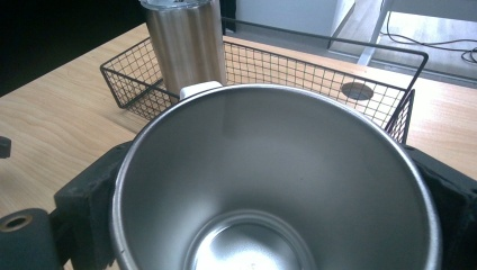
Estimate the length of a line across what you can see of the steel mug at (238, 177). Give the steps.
Actual size ≈ 8.1 cm
Opposite edges: (117, 177), (421, 177)
Apparent size = 421 - 117 = 304 px
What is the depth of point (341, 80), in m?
0.421
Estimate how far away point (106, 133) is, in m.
0.359
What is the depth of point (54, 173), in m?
0.312
